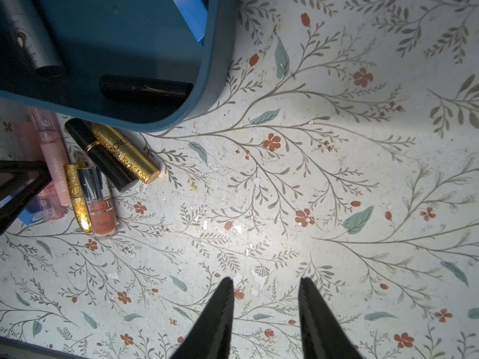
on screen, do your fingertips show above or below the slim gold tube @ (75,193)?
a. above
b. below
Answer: b
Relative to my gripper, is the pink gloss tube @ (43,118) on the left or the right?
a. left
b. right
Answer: a
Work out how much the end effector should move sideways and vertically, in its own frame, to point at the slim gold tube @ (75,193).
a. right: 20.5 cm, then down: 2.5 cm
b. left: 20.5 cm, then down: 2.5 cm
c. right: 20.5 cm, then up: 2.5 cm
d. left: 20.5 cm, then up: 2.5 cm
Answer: b
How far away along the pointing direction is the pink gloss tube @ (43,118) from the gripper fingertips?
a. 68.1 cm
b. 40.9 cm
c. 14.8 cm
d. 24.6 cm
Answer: c
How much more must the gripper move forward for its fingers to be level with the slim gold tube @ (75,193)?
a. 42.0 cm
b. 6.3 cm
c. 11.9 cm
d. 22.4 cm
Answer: c
